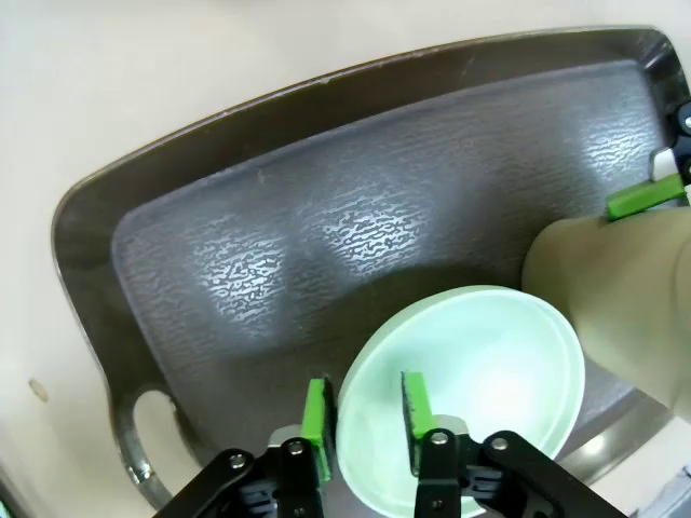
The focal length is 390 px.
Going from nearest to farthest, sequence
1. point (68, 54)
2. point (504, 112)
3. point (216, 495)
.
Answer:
point (216, 495) < point (68, 54) < point (504, 112)

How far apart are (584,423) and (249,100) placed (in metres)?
0.30

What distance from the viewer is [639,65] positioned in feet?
0.67

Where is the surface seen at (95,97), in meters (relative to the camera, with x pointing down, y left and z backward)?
(-0.079, 0.113, -0.146)

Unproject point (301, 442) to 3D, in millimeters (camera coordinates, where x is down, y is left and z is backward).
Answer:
(49, 10, -102)

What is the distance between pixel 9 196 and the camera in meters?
0.14

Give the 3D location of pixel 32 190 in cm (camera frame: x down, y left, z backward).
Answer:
(-3.7, 14.6, -14.4)

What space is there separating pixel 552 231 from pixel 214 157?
0.17 m

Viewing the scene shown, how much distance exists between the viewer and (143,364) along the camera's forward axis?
17.1 centimetres

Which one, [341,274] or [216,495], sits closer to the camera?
[216,495]

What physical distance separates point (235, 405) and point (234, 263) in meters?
0.07

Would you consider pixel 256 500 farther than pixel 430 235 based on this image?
No

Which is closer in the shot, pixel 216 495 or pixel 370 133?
pixel 216 495

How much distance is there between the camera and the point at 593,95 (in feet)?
0.66

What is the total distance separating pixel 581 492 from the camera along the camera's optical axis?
0.07 meters

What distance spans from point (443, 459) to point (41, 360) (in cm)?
19.2

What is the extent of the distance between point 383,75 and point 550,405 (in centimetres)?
17.2

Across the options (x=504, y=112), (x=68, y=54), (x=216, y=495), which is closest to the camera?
(x=216, y=495)

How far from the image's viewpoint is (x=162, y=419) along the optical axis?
0.582 feet

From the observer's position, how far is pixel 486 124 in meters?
0.20

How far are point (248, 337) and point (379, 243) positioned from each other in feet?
0.26

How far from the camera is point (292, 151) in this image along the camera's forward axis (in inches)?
6.87

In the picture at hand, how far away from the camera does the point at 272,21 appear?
161mm
